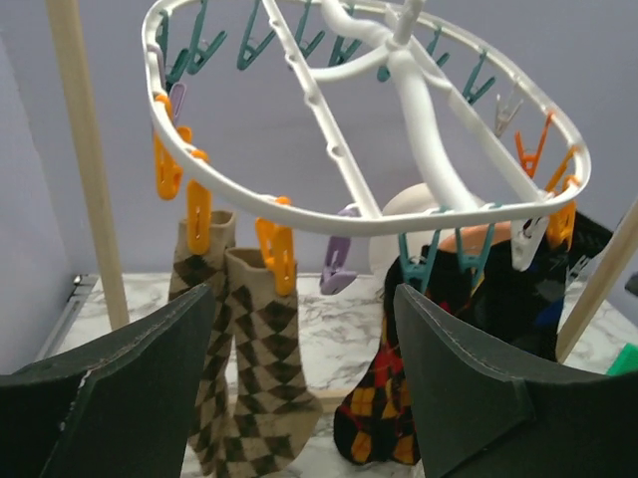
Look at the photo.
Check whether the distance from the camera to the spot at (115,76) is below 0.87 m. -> Yes.
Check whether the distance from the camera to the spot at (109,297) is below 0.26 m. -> No.
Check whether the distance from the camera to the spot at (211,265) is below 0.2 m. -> No.
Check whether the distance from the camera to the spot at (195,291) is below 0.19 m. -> Yes.
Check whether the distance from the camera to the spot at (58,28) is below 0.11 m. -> No.
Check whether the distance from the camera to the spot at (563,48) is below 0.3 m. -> No.
